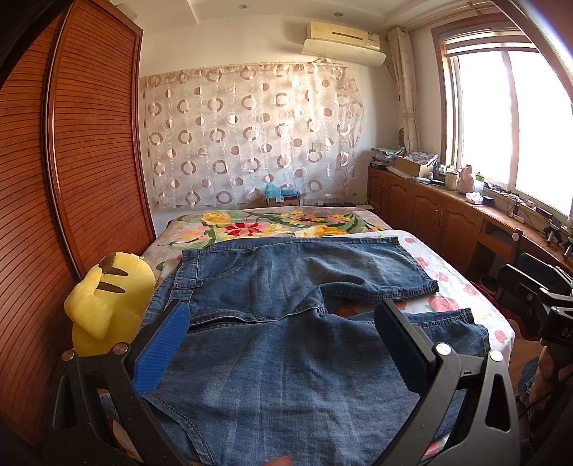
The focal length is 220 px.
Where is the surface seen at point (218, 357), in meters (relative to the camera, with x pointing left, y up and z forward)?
(0.074, -0.138, 0.231)

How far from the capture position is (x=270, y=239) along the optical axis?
0.523 m

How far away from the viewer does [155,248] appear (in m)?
0.970

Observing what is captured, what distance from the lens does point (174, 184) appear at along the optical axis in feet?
6.395

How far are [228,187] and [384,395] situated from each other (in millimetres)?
2094

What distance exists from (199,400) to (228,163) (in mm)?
2041

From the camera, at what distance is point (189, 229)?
1.221 metres

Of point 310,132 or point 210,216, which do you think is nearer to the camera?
point 210,216

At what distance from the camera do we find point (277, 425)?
16.7cm

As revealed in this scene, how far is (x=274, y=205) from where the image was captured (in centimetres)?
199.6

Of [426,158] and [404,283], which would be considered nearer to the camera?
[404,283]

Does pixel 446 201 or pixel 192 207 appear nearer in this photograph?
pixel 446 201

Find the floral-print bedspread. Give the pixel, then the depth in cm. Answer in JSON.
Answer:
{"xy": [448, 283], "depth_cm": 35.9}

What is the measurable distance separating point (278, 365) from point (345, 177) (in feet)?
7.187

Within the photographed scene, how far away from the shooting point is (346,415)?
6.88 inches

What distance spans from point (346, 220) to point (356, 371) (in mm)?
1242

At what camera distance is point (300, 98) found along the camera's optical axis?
1.781 metres

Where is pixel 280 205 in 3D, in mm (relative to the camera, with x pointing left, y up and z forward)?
(8, 323, 1985)

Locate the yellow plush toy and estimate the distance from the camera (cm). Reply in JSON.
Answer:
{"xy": [104, 304], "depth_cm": 41.3}
